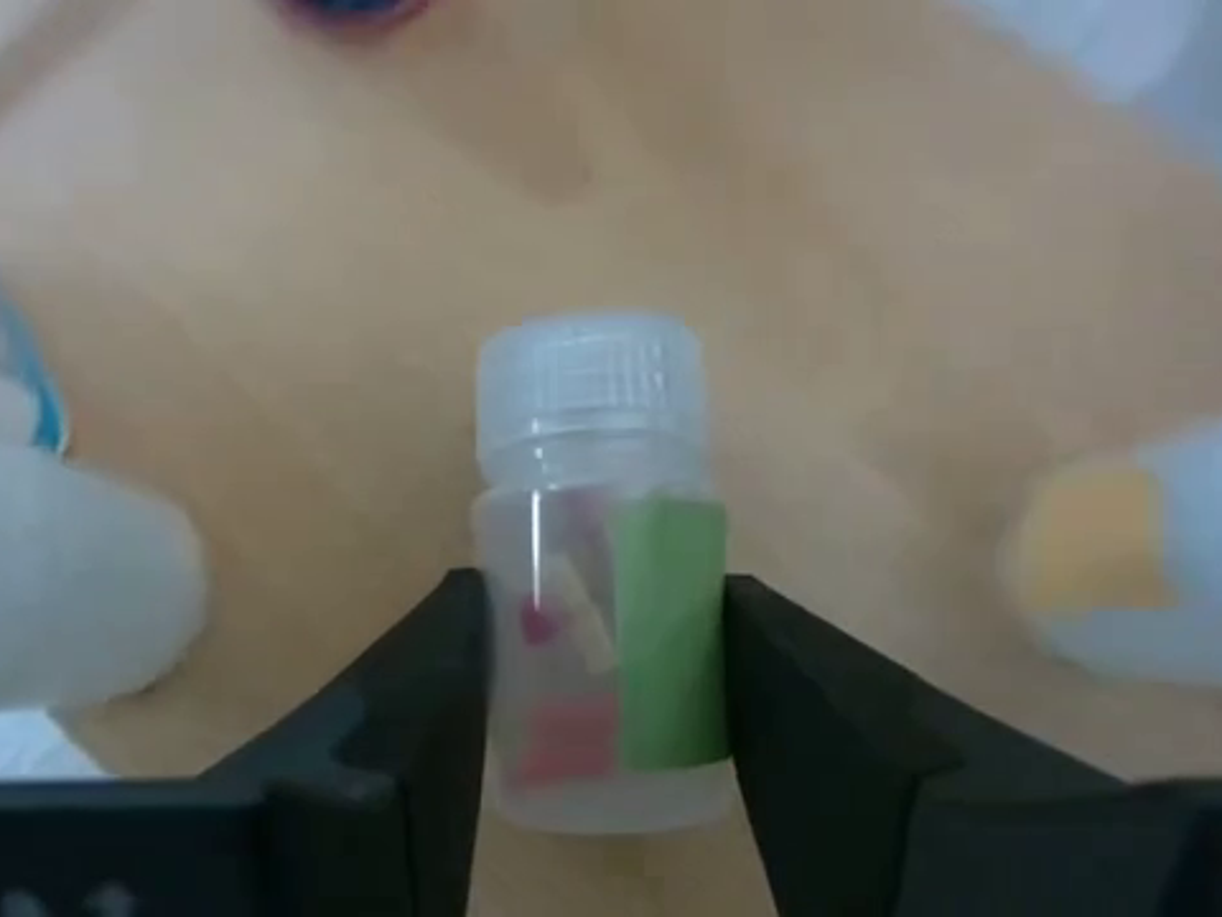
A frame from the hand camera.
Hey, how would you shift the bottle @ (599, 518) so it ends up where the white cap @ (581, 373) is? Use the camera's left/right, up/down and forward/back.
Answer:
Left by 0.2 cm, up by 1.8 cm, forward by 0.6 cm
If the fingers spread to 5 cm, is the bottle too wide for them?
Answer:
Nope
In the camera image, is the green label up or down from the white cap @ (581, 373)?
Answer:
Down
